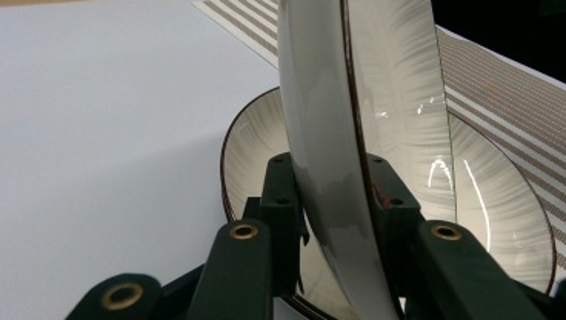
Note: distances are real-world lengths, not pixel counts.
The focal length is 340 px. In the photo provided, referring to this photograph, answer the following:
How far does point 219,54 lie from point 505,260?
0.28 meters

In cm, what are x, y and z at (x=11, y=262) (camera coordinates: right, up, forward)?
(-12.7, -4.8, 15.8)

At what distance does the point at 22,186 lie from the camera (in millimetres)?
188

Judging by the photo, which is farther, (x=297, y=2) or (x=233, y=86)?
(x=233, y=86)

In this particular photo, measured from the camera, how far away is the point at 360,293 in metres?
0.08

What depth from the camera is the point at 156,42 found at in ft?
1.06

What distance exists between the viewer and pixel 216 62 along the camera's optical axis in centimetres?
31.5

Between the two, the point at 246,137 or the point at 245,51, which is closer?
the point at 246,137

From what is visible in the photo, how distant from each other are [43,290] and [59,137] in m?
0.10

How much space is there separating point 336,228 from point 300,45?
0.04m

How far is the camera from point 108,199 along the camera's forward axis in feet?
0.63

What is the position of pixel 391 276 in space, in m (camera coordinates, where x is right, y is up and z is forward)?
(0.023, -0.025, 0.070)

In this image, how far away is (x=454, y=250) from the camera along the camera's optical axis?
6.5cm

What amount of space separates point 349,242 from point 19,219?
0.18 meters

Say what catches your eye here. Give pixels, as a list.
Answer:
- plate (366, 111)

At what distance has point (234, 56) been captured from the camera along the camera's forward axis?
329mm

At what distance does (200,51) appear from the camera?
325 mm

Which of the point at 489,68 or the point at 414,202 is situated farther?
the point at 489,68
